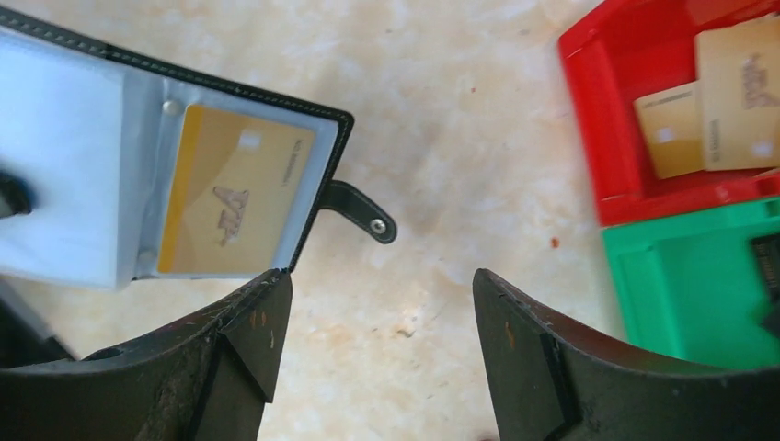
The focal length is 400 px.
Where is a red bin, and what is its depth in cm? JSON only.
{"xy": [607, 138], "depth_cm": 22.2}
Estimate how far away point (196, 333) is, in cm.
8.5
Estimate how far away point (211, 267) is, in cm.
19.3
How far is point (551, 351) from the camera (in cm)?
8.2
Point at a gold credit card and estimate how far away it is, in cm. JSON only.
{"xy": [235, 193], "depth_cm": 17.6}
